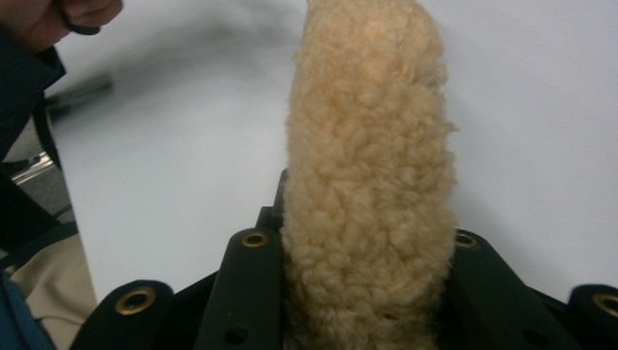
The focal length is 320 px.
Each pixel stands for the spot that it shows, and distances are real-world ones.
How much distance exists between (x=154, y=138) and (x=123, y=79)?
91 millimetres

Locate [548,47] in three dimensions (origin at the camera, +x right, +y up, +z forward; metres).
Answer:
(0.181, 0.096, 0.239)

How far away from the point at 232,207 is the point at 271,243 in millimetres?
131

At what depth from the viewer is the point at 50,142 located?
26.4cm

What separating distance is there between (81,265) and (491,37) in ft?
1.299

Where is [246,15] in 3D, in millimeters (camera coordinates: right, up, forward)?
(-63, 162, 321)

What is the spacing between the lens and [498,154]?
7.74 inches

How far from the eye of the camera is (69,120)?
27.0 cm

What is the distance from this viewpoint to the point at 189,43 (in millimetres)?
308

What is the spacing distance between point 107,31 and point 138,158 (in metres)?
0.200

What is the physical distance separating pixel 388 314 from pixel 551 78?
0.786 feet

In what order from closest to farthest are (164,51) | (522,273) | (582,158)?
1. (522,273)
2. (582,158)
3. (164,51)

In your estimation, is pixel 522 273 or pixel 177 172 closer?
pixel 522 273

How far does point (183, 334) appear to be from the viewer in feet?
0.224

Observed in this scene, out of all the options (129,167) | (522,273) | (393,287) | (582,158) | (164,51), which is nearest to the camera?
(393,287)

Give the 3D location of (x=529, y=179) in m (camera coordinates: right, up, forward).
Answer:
(0.129, -0.003, 0.185)

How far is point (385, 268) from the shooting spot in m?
0.067

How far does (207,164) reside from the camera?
0.734ft

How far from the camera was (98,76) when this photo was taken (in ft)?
0.980

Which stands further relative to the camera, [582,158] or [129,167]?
[129,167]

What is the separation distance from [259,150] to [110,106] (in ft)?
0.497

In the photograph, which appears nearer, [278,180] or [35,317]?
[278,180]

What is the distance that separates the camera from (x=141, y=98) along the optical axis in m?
0.273
